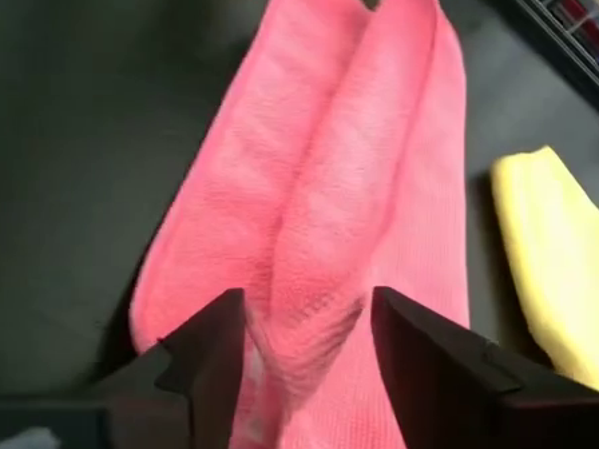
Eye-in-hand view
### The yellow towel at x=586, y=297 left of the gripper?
No.

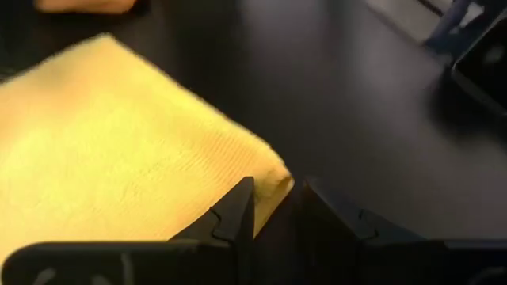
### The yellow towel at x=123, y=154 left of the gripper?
Yes.

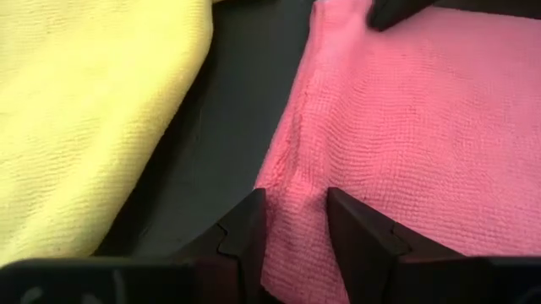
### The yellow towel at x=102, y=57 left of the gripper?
Yes.

